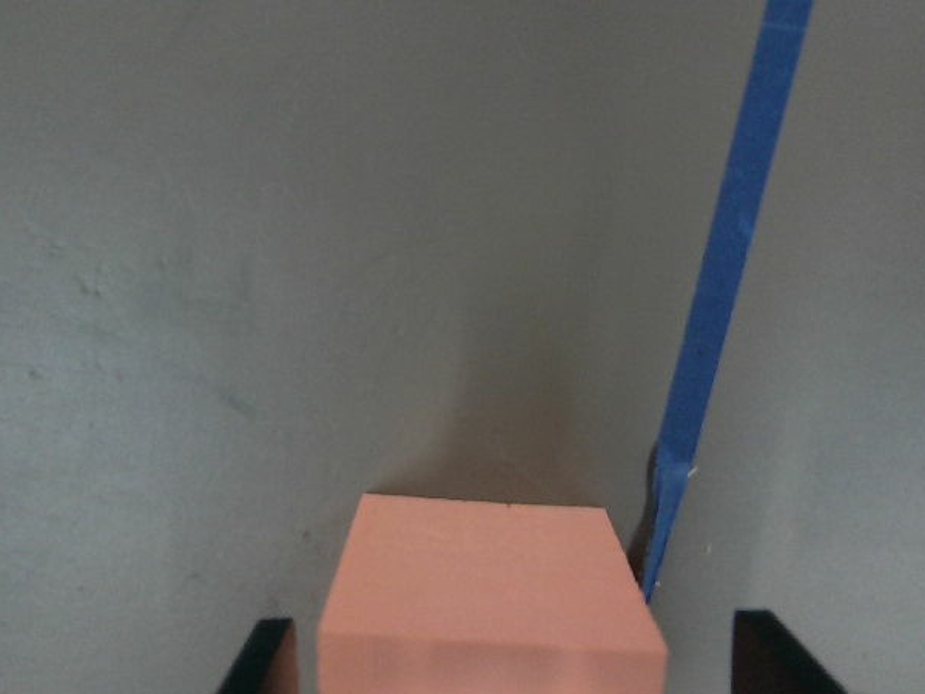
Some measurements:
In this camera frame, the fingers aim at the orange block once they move up.
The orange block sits 0.129 m from the camera.
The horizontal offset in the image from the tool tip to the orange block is 0.007 m to the left.
